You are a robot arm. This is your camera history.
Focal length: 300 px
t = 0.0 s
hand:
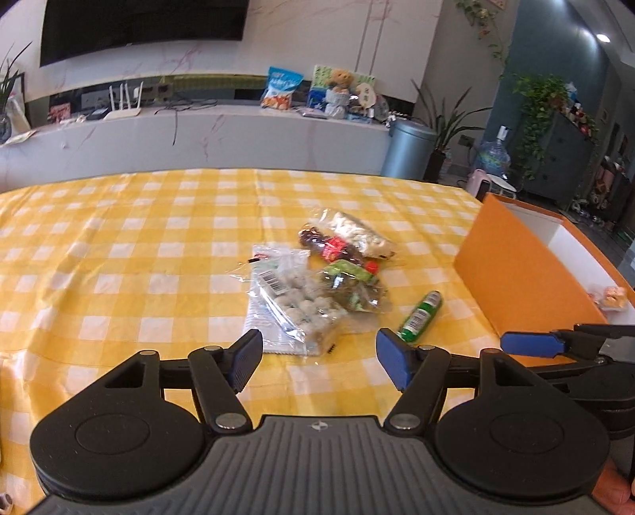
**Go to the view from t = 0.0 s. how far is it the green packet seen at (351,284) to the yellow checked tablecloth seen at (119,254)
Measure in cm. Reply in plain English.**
25.5 cm

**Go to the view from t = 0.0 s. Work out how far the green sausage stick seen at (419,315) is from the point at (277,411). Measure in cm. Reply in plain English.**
Around 15.3 cm.

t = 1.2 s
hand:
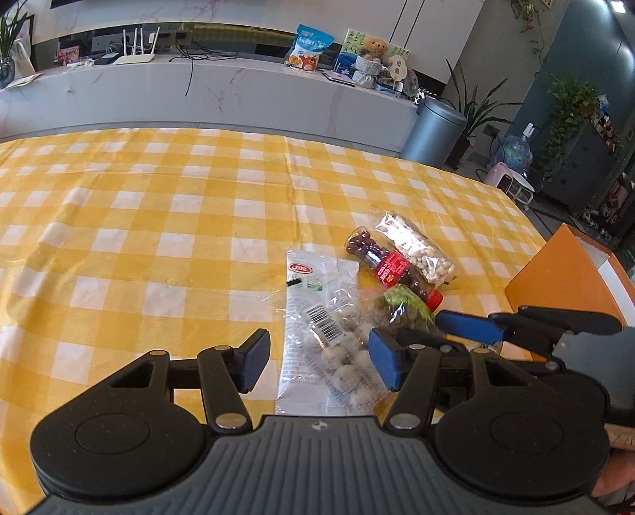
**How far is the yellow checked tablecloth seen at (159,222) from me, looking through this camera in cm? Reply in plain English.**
Around 23.3 cm.

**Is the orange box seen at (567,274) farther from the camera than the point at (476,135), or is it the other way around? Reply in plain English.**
The point at (476,135) is the more distant one.

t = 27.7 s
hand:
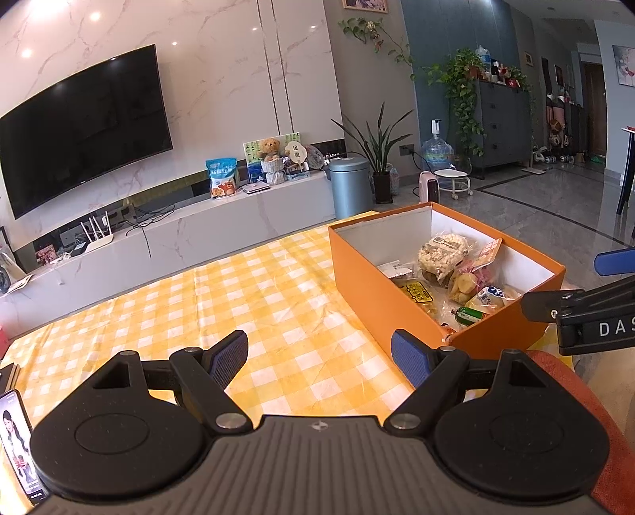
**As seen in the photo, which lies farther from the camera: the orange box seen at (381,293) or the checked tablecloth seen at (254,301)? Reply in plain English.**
I think the checked tablecloth.

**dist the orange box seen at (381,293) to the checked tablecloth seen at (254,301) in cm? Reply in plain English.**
Roughly 26.3 cm in a straight line.

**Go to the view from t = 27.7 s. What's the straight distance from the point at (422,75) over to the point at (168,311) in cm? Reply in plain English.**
257.2 cm or so.

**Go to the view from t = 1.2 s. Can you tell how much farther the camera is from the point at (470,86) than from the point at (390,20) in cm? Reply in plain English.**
I'd say 35.9 cm.

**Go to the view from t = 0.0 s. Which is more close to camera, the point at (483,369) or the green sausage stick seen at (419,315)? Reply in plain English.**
Looks like the point at (483,369).

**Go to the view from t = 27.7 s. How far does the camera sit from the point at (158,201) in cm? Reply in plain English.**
Its depth is about 165.0 cm.

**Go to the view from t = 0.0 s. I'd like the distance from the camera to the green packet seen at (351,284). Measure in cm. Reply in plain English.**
It's 25.4 cm away.

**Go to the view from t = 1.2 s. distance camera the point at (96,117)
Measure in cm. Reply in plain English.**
I'd estimate 99.2 cm.

